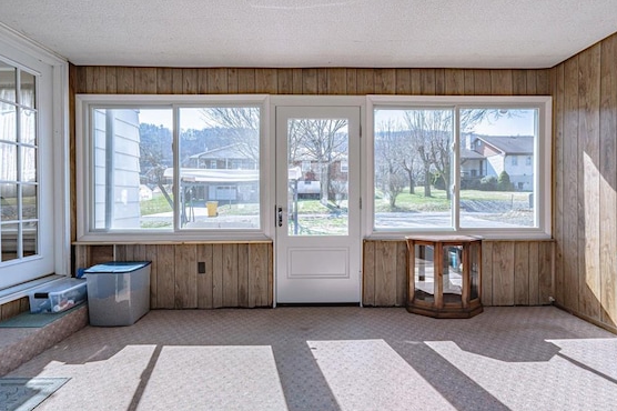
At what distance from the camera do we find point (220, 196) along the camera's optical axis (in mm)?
3851

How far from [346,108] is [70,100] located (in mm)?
2729

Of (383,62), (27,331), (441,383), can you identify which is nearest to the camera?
(441,383)

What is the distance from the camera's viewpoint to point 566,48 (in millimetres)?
3163

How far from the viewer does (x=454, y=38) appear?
2976mm

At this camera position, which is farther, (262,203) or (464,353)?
(262,203)

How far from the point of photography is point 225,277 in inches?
151

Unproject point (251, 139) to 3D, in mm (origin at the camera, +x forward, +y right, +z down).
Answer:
(3827, -587, -685)

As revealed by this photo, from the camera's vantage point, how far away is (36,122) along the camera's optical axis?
338 centimetres

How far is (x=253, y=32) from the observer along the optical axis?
2910 mm

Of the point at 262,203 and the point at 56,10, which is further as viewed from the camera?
the point at 262,203

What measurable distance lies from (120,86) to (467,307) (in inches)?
158

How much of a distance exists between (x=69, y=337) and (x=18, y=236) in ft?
3.17

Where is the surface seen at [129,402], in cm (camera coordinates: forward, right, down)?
(216, -101, 111)

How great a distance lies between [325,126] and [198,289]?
2121mm

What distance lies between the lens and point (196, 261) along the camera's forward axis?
12.5 feet

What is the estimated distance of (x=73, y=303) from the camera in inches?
128

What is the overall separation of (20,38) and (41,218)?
60.3 inches

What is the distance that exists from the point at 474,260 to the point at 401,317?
90cm

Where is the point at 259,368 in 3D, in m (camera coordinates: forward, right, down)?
(2.53, -0.33, 1.09)

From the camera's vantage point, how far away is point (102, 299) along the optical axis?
10.9ft

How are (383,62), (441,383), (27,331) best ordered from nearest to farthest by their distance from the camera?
(441,383)
(27,331)
(383,62)

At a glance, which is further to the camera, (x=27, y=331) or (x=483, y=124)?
(x=483, y=124)
